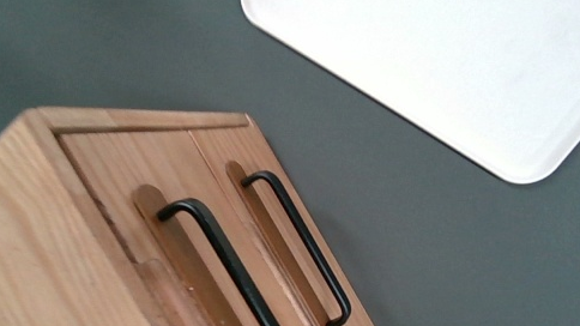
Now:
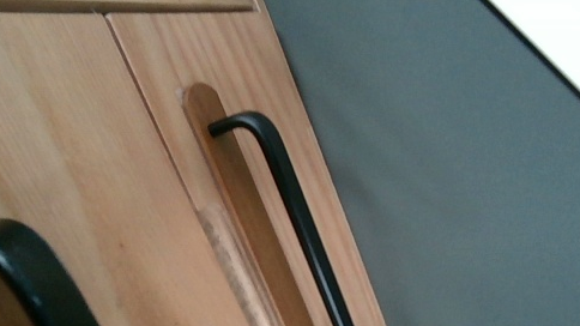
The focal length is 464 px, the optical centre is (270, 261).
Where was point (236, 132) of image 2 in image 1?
[255, 184]
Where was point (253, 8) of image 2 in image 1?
[249, 124]
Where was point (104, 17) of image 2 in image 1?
[187, 132]
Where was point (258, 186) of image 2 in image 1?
[270, 214]
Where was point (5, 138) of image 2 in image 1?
[166, 179]
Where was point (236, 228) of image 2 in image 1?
[262, 234]
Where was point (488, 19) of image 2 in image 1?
[382, 110]
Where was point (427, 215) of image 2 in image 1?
[376, 229]
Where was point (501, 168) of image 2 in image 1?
[412, 190]
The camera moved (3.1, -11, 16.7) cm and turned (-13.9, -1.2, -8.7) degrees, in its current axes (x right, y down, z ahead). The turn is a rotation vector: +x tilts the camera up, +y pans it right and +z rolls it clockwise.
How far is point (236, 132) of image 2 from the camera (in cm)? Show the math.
Same point in image 1: (255, 184)
Lens distortion: small
Corrected for the turn = (255, 184) rotated by (13.9, 1.2, 8.7) degrees = (286, 61)
Shift in y = 61 - 132 = -71 px
Pixels from centre = 61 - 261 = -200 px
Depth = (focal length × move down - pixels from centre × move ahead) / shift = (464 × (-11) - (-200) × 16.7) / (-71) = (-5104 - (-3340)) / (-71) = -1764 / (-71) = 24.8 cm
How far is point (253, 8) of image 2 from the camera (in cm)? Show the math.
Same point in image 1: (249, 124)
Lens distortion: small
Corrected for the turn = (249, 124) rotated by (13.9, 1.2, 8.7) degrees = (289, -11)
Shift in x = 289 - 253 = 36 px
Pixels from centre = 289 - 270 = 19 px
Depth = (focal length × move right - pixels from centre × move ahead) / shift = (464 × 3.1 - 19 × 16.7) / 36 = (1438.4 - 317.3) / 36 = 1121.1 / 36 = 31.1 cm
